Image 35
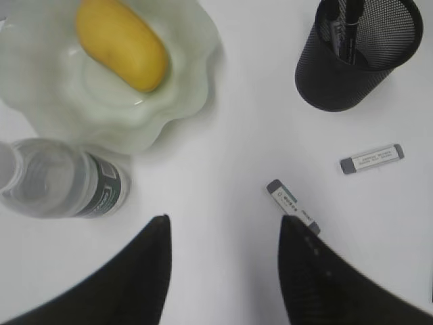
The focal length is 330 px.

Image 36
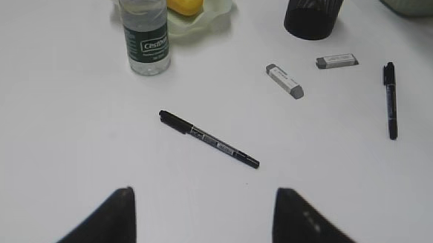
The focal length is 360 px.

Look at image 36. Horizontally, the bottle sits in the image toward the left.
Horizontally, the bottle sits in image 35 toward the left.
